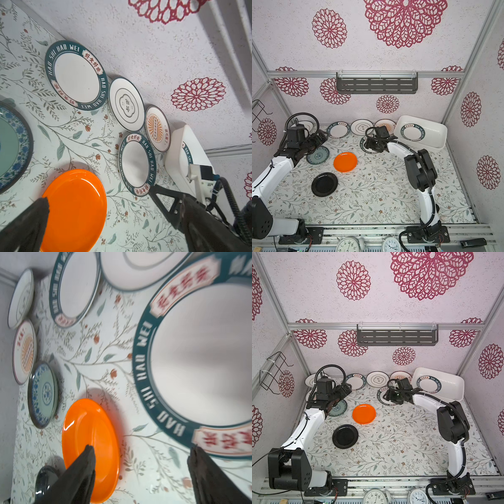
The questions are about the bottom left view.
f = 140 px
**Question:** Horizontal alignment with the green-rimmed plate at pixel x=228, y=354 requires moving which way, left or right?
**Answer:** Right, judging by the image.

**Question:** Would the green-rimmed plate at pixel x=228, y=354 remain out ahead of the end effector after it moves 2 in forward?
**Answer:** yes

